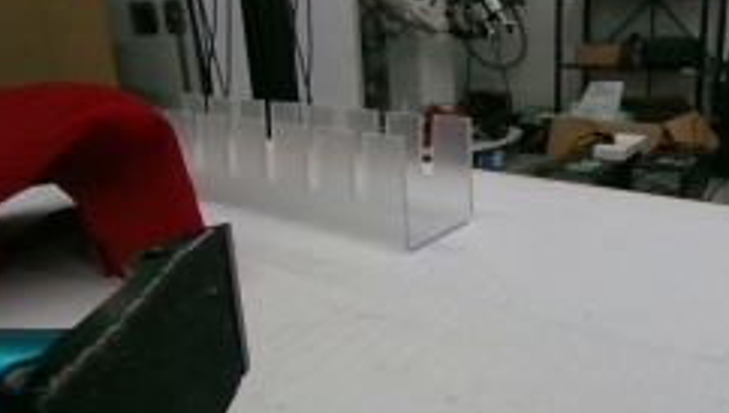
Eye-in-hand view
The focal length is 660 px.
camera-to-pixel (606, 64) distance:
3.13 metres.
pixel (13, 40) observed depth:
1.90 metres.
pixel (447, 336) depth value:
0.28 metres.
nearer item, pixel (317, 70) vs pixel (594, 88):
Pixel (317, 70).
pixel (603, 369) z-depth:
0.24 metres.
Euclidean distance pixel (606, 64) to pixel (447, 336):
3.18 metres.
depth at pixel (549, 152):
2.86 metres.
